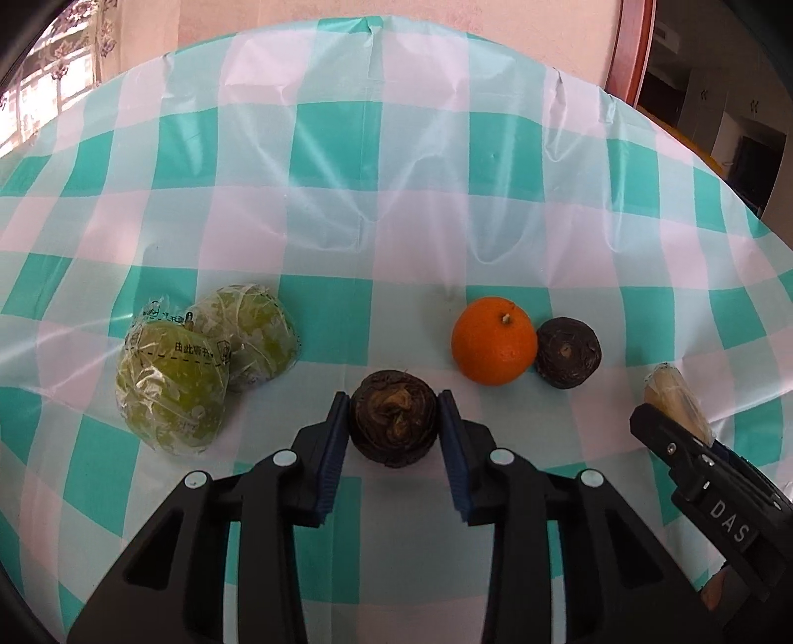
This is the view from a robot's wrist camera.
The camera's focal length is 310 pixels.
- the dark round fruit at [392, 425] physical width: 3 centimeters.
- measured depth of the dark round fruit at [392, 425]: 10 centimeters.
